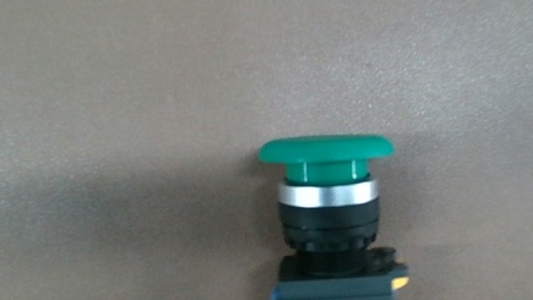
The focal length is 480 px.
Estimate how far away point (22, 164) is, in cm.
15.4
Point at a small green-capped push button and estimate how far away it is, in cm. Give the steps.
Location: (322, 161)
Endpoints: (261, 160), (368, 160)
Apparent span = 368 - 261 = 107 px
Actual span ≈ 3.0 cm
Depth = focal length * actual span / apparent span = 480 * 3.0 / 107 = 13.5 cm
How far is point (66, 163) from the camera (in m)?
0.154
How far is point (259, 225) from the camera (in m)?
0.155
